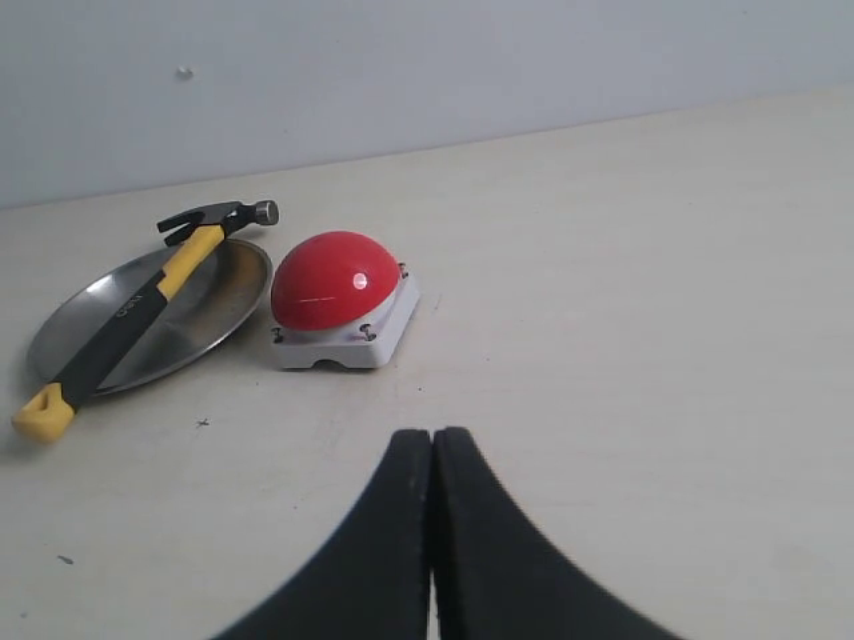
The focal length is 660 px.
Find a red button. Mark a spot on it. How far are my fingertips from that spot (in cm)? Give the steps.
Where the fingertips would meet: at (433, 478), depth ~ 12.0 cm
Red button: at (336, 276), depth ~ 43.5 cm
Ahead = object depth - fingertip depth = 43.5 - 12.0 = 31.5 cm
Right of the fingertips ~ -6.0 cm
Down from the fingertips ~ -4.5 cm
Distance = sqrt(ahead**2 + right**2 + down**2) = sqrt(31.5**2 + (-6.0)**2 + (-4.5)**2) = 32.4 cm
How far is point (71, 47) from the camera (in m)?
0.743
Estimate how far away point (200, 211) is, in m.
0.635
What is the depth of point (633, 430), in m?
0.352
